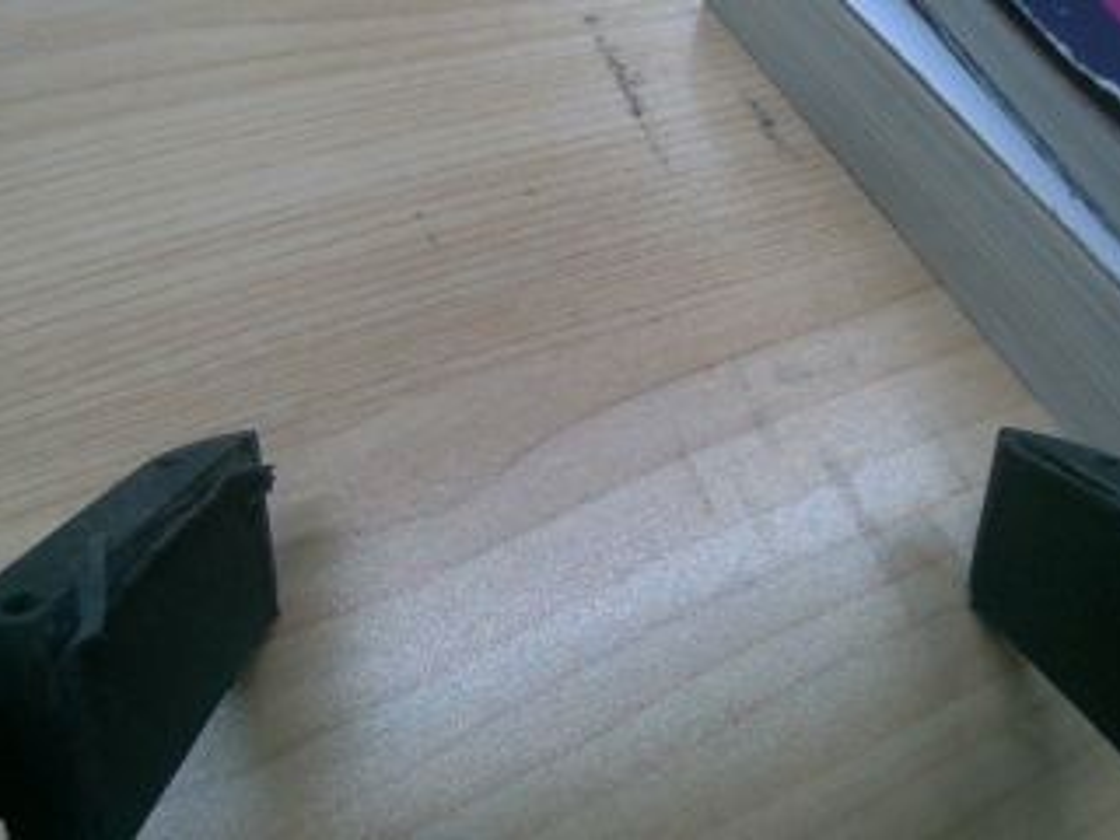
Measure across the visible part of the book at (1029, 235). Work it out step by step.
True size: about 2.2 cm
Opposite edges: (956, 299), (1078, 194)
Size in pixels = sqrt((1078 - 956)^2 + (299 - 194)^2) = 161 px
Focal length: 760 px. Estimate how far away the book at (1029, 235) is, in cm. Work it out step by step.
Depth = focal length * true size / size in pixels = 760 * 2.2 / 161 = 10.4 cm
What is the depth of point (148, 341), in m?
0.117
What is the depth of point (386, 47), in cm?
14.7
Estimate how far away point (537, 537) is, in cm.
10.3
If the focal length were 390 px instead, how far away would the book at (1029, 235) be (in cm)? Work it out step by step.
Depth = focal length * true size / size in pixels = 390 * 2.2 / 161 = 5.3 cm
